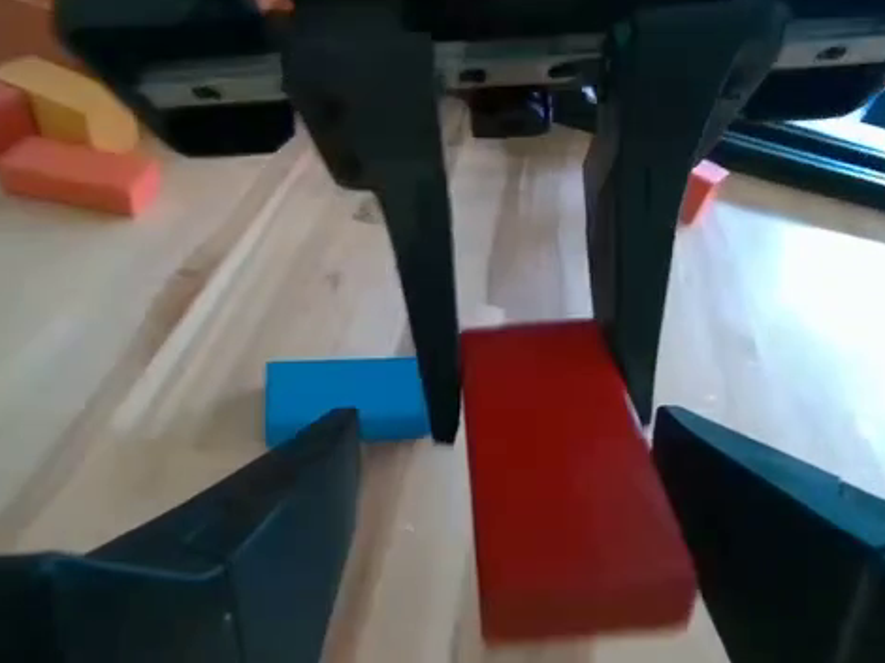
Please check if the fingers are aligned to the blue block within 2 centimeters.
no
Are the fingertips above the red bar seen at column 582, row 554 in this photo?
yes
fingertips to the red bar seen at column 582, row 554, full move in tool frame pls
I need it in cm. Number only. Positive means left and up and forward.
[-0.6, -0.3, -2.8]
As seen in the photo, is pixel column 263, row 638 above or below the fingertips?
below
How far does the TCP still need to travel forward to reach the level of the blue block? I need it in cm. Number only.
11.0
